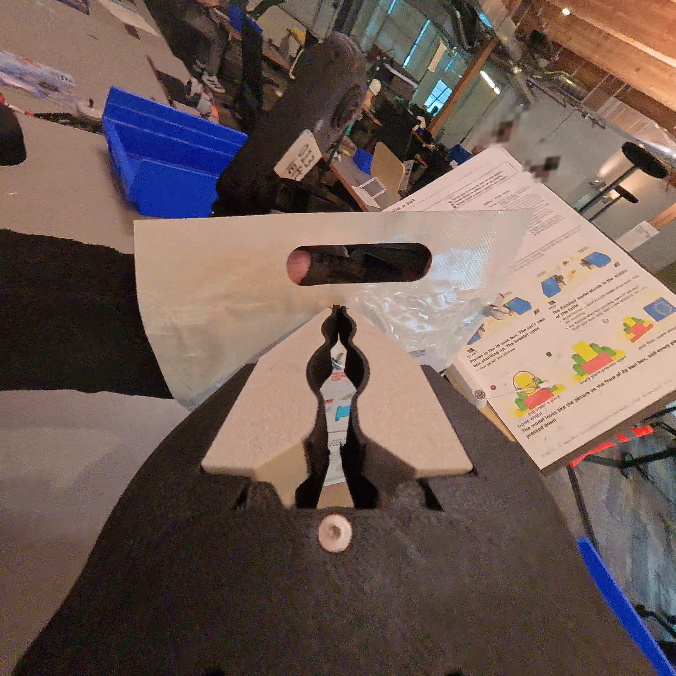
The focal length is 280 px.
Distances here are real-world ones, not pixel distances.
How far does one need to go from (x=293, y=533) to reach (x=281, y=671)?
1.6 centimetres

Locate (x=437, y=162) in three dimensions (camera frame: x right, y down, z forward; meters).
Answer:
(1.484, -2.624, 4.232)

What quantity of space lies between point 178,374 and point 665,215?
703.9 cm

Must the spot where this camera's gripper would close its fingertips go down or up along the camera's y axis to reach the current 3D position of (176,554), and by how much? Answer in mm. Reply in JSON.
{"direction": "down", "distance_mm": 50}

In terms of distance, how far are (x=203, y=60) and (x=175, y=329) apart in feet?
16.856

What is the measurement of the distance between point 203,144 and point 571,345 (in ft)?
2.529

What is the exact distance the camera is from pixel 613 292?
383mm

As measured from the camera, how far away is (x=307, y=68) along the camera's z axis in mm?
152

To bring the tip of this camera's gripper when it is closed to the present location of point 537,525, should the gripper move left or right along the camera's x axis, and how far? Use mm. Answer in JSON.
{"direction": "right", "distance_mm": 38}

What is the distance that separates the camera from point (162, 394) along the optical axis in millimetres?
190

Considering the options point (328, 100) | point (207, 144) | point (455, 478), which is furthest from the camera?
point (207, 144)

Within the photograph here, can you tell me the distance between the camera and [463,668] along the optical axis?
0.037 meters

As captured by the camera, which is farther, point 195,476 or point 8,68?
point 8,68

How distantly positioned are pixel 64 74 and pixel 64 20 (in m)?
0.496

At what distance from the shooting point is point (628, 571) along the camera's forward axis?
2.159 m

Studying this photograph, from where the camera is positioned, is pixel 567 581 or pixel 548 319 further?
pixel 548 319

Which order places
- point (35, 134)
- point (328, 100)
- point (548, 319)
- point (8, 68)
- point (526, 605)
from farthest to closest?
point (8, 68), point (35, 134), point (548, 319), point (328, 100), point (526, 605)

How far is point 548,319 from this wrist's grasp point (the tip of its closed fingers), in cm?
36.9

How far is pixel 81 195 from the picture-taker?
0.447 meters

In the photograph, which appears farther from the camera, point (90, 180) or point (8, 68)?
point (8, 68)

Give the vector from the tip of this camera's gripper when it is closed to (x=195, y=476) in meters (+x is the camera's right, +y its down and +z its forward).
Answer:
(-0.032, 0.045, -0.091)

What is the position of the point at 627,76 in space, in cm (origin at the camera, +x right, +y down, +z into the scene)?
(453.8, -409.1, 443.9)

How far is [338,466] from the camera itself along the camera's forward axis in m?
0.306

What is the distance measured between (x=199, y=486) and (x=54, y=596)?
0.967 ft

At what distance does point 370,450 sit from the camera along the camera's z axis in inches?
2.75

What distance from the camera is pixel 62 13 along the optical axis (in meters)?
1.070

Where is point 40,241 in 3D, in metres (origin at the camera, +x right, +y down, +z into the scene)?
(-0.167, -0.054, 0.159)
